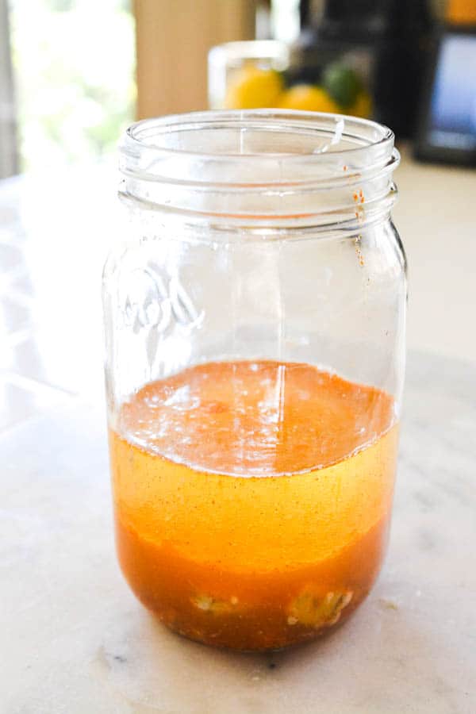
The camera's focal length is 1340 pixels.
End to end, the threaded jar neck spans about 8.4 centimeters.
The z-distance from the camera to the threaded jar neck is 44.5 centimeters.
